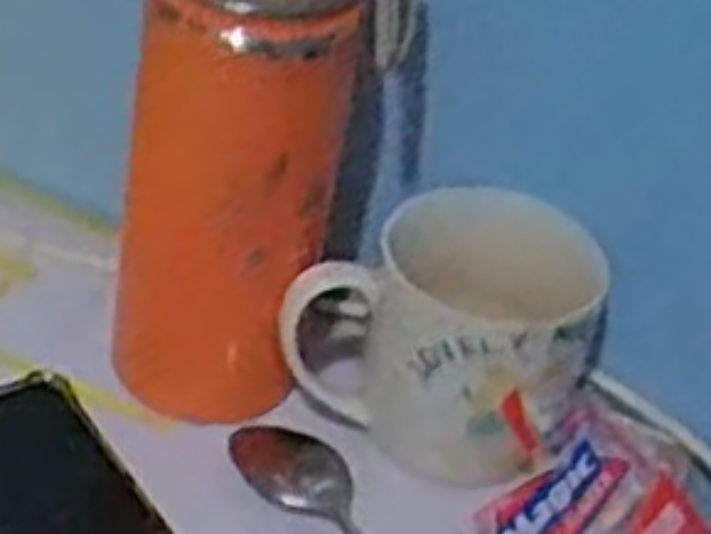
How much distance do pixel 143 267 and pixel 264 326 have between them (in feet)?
0.169

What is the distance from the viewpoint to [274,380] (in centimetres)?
65.2

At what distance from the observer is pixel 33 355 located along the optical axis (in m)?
0.668

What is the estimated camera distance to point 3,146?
33.28 inches

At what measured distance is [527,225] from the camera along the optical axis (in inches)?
26.12

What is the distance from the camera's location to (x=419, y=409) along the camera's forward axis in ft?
2.093

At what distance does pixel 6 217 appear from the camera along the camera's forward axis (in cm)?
72.3

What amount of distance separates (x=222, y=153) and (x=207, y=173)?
1.1 cm

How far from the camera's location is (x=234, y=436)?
0.649 metres

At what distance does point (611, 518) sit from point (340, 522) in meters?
0.098

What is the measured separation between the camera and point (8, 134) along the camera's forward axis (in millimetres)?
842

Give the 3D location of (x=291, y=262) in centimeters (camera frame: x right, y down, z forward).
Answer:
(-2.4, -0.2, 62.3)

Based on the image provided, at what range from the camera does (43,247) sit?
0.712 meters

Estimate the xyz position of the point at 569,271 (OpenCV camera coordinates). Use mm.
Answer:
(81, 2, 658)

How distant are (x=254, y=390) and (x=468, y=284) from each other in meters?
0.104

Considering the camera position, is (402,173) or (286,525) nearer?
(286,525)

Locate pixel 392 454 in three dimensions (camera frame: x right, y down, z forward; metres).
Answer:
(0.014, 0.072, 0.655)

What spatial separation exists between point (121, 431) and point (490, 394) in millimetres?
139

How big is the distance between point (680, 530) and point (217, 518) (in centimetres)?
16.8
